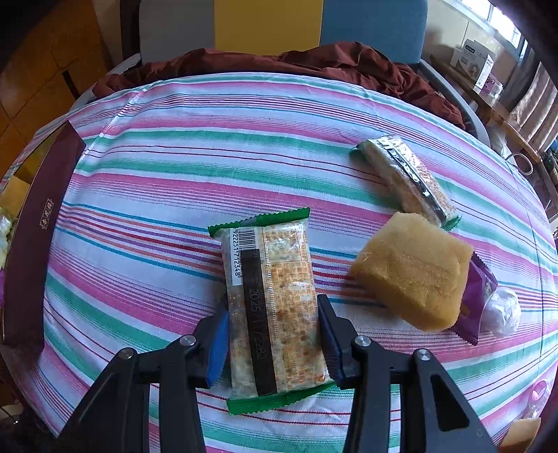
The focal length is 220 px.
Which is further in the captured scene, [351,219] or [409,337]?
[351,219]

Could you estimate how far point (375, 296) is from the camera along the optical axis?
12.3cm

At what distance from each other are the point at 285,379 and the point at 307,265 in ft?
0.20

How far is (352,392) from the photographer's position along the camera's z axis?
0.10 meters

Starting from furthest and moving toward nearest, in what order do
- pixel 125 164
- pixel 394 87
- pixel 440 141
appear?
1. pixel 394 87
2. pixel 440 141
3. pixel 125 164

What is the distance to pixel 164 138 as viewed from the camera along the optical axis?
17.9 centimetres

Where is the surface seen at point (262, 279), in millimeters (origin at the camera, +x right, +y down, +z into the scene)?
(-6, 19, 107)

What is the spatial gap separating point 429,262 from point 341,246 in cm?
5.9

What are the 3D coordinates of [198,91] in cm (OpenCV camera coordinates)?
(-9.9, -19.7, 21.6)

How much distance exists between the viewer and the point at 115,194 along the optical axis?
0.15 metres

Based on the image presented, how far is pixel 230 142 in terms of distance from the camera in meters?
0.17

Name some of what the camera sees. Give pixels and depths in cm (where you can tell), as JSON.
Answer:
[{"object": "striped tablecloth", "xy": [174, 174], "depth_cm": 15.9}, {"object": "yellow sponge cake", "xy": [412, 272], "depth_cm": 9.7}, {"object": "green-edged cracker packet", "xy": [272, 300], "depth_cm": 10.3}, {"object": "dark red blanket", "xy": [279, 59]}, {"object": "purple packet", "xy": [481, 296]}]

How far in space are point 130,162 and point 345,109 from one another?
23.8 cm

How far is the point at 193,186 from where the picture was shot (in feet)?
0.51

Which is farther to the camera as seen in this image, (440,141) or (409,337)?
(440,141)

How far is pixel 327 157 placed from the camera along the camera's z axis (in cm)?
16.9

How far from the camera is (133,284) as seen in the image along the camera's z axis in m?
0.12

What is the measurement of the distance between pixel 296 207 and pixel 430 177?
127 mm
